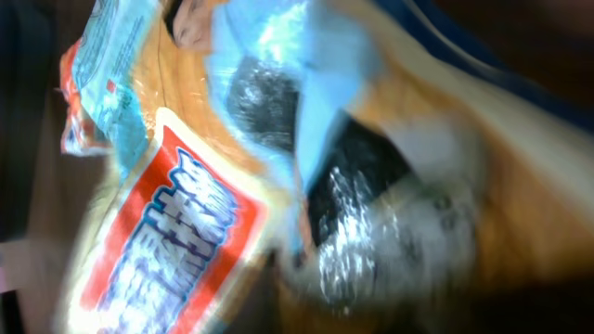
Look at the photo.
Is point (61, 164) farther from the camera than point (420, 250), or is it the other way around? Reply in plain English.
For point (61, 164) versus point (420, 250), the deeper object is point (61, 164).
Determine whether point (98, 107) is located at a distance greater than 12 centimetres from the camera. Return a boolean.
true
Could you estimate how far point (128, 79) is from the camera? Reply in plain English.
The range from the camera to point (128, 79) is 13.7 centimetres.
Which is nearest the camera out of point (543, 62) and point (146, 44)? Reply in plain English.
Of point (543, 62) and point (146, 44), the lower depth value goes to point (543, 62).
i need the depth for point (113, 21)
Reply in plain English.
The camera sees point (113, 21) at a depth of 13.8 centimetres.
